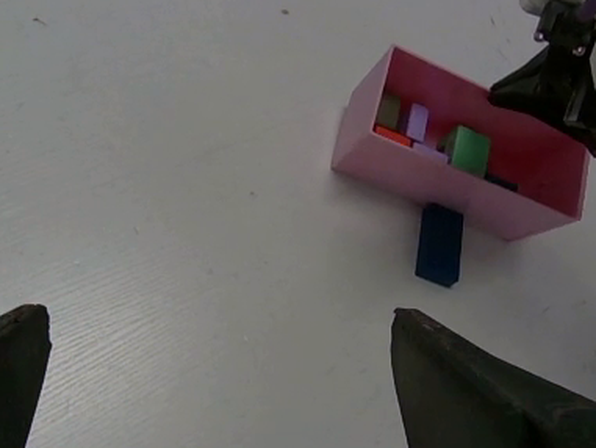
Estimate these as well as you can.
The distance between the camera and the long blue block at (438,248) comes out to 0.470m.
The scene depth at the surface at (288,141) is 0.475m.
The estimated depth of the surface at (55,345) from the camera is 0.342m.
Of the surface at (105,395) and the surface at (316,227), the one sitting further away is the surface at (316,227).
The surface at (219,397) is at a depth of 0.367m.
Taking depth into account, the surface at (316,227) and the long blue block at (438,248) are 0.095m apart.
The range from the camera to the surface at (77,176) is 0.393m.
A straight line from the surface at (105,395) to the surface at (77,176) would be 0.144m long.
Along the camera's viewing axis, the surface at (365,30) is 0.565m out.
